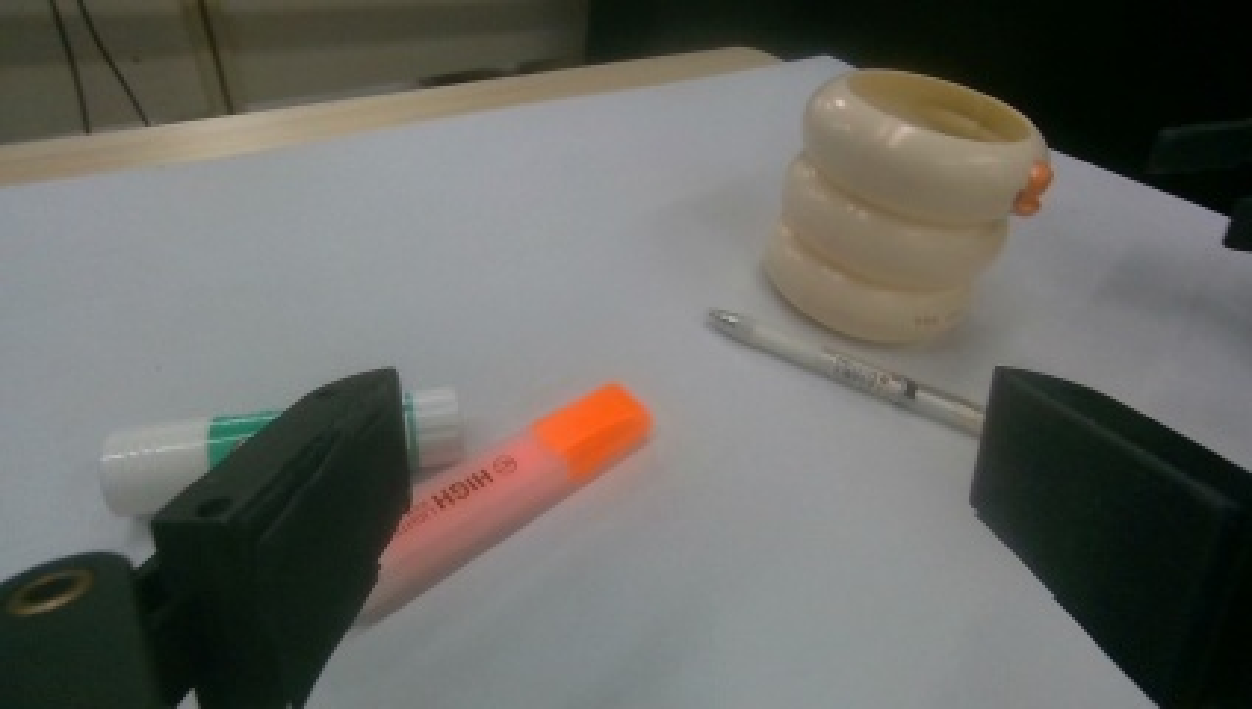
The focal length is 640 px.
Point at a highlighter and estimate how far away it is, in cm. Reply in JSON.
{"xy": [479, 497], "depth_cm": 19.6}
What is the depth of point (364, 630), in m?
0.175
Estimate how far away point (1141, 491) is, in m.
0.068
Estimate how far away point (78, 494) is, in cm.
19.2
